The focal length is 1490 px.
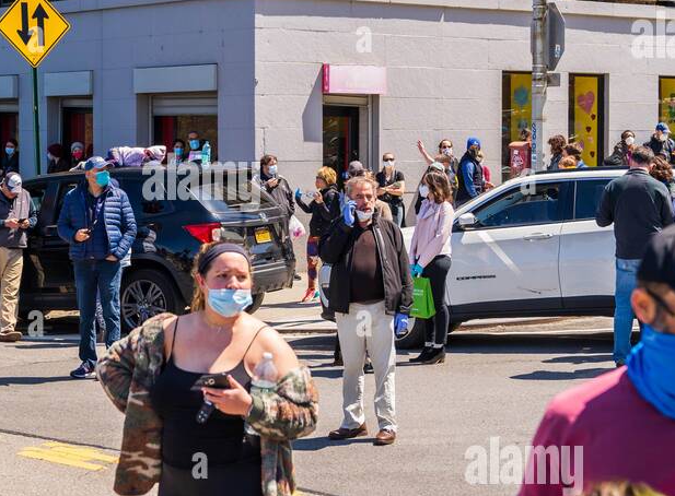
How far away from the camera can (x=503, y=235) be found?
15.3m

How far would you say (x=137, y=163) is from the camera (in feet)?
57.4

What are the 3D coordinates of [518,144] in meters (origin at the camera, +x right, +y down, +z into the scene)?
(2.96, -1.71, 24.89)

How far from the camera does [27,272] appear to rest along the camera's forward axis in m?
16.5

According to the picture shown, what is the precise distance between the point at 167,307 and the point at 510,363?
3541mm

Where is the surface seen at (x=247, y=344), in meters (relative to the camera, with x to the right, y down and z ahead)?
(-0.33, 0.36, 5.49)

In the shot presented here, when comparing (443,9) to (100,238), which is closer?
(100,238)

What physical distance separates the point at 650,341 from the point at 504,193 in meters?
12.5

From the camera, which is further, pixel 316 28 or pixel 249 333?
pixel 316 28

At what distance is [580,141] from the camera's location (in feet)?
85.9

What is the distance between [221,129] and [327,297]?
40.7 ft

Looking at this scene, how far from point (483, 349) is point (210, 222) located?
10.1 feet

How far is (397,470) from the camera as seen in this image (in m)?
9.48

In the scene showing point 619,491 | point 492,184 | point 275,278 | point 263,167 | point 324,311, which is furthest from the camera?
point 492,184

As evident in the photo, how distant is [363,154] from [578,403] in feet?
67.7

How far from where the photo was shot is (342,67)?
2298 cm

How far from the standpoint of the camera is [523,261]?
1521cm

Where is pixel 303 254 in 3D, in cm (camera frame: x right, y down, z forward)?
(-55, 10, 2407)

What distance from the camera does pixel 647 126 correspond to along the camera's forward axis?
27.0 meters

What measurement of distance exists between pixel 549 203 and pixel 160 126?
34.2 feet

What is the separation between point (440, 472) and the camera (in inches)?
370

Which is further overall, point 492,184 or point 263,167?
point 492,184

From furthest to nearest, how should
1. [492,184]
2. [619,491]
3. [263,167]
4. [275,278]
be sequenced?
[492,184], [263,167], [275,278], [619,491]
